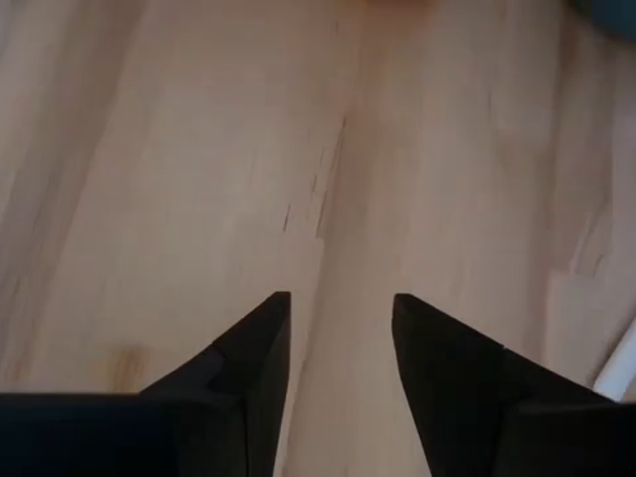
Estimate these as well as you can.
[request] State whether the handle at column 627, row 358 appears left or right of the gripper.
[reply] I'd say right.
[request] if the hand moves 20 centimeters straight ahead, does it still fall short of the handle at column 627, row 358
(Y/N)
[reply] N
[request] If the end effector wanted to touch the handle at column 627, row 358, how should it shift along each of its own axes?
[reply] It's 17.5 centimeters to the right, 9.3 centimeters down and 11.5 centimeters forward.
